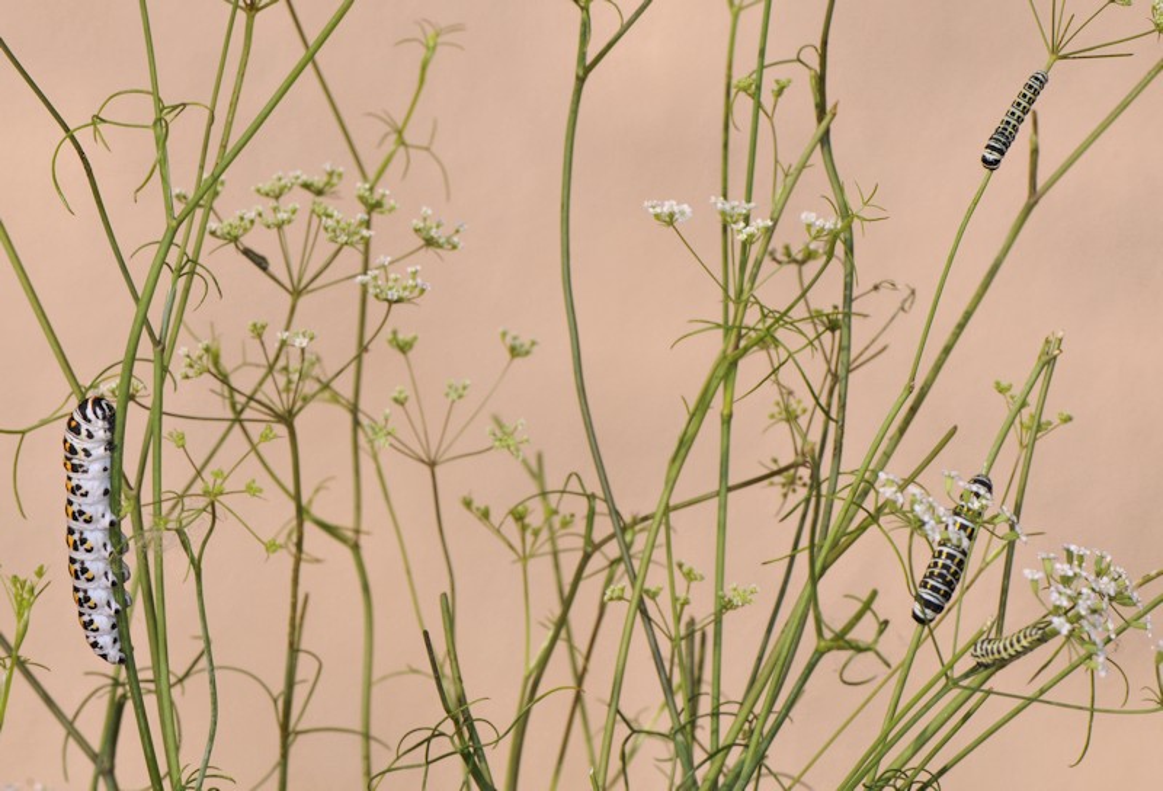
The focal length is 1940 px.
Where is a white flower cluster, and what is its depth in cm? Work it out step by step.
Position in the image: (1083, 598)
Edges: (1063, 547), (1105, 673)
Size in the image = √((1105 − 1063)² + (673 − 547)²) = 133 px
True size ≈ 2.1 cm
Depth = focal length × true size ÷ size in the image = 1940 × 2.1 ÷ 133 = 30.6 cm
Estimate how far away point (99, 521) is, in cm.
31.6
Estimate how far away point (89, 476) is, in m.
0.313
